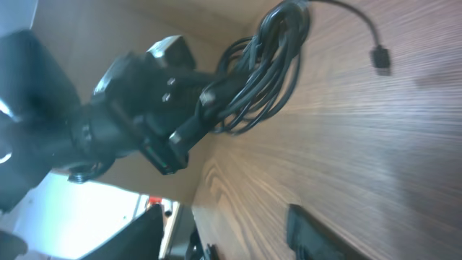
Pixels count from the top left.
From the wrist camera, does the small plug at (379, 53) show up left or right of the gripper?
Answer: right
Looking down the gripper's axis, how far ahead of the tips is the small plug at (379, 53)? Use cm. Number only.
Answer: 21
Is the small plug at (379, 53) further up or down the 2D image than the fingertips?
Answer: up
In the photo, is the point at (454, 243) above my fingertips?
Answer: no
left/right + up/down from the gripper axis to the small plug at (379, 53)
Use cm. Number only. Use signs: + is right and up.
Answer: (17, 4)
